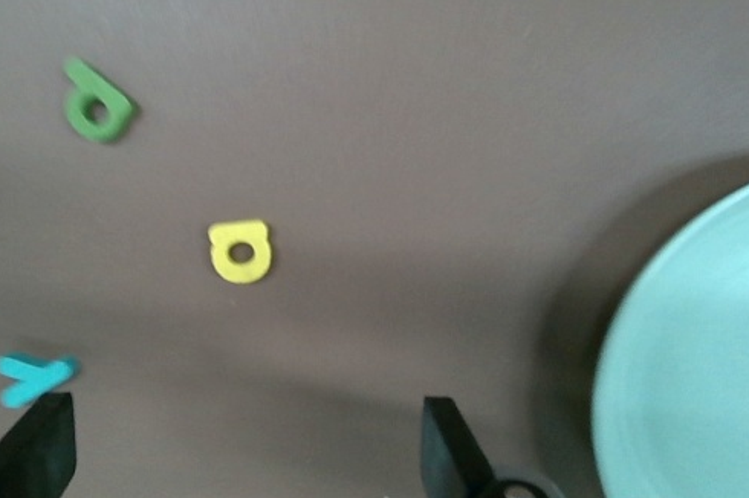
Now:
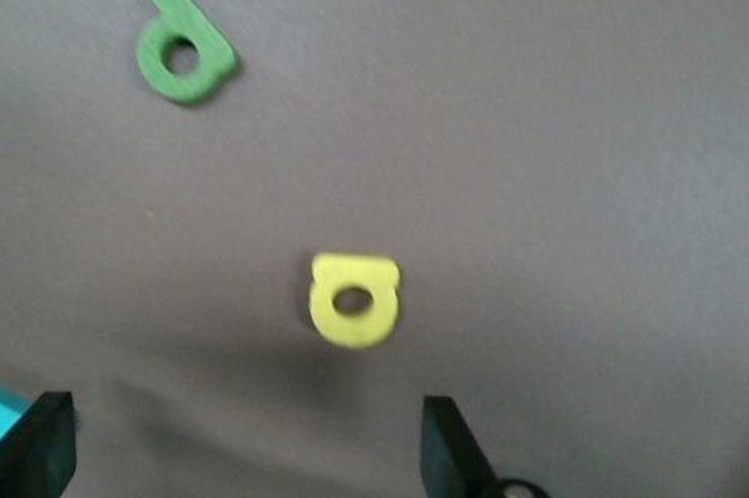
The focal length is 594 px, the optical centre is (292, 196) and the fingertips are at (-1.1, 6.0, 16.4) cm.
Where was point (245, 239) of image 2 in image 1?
[163, 224]
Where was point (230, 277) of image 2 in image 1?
[158, 251]
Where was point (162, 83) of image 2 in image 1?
[86, 130]
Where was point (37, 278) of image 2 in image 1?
[33, 276]
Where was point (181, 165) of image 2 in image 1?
[112, 183]
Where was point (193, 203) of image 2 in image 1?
[125, 207]
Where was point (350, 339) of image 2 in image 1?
[243, 278]
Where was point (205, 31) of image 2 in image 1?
[108, 91]
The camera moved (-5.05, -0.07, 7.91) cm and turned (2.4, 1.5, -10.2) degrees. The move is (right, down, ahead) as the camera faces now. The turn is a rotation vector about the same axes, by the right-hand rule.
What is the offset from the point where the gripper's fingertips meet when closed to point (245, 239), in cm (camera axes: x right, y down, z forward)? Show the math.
Same point in image 1: (163, 224)
Lens distortion: small
With the camera's turn undone = (163, 224) rotated by (-2.4, -1.5, 10.2) degrees = (141, 224)
Shift in x = 141 - 245 = -104 px
Pixels from centre = 141 - 292 = -151 px
Depth = (focal length * move right - pixels from centre * move ahead) / shift = (594 * (-5.05) - (-151) * 7.91) / (-104) = (-2999.7 - (-1194.41)) / (-104) = -1805.29 / (-104) = 17.4 cm
Right of the camera = (x - centre x) * depth / focal length = (245 - 292) * 17.4 / 594 = -1.4 cm
Down from the camera = (y - centre y) * depth / focal length = (239 - 196) * 17.4 / 594 = 1.3 cm
From the fingertips = (right, down, depth) - fingertips = (-1.4, 1.3, 17.4) - (-1.1, 6.0, 16.4) = (-0.3, -4.7, 1.0) cm
If I closed now, would that point be between the fingertips? no
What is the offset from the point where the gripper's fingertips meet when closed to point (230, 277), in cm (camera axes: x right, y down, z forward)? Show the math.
Same point in image 1: (158, 251)
Lens distortion: small
With the camera's turn undone = (158, 251) rotated by (-2.4, -1.5, 10.2) degrees = (131, 250)
Shift in x = 131 - 230 = -99 px
Pixels from centre = 131 - 292 = -161 px
Depth = (focal length * move right - pixels from centre * move ahead) / shift = (594 * (-5.05) - (-161) * 7.91) / (-99) = (-2999.7 - (-1273.51)) / (-99) = -1726.19 / (-99) = 17.4 cm
Right of the camera = (x - centre x) * depth / focal length = (230 - 292) * 17.4 / 594 = -1.8 cm
Down from the camera = (y - centre y) * depth / focal length = (277 - 196) * 17.4 / 594 = 2.4 cm
From the fingertips = (right, down, depth) - fingertips = (-1.8, 2.4, 17.4) - (-1.1, 6.0, 16.4) = (-0.7, -3.6, 1.0) cm
If I closed now, would that point be between the fingertips? no
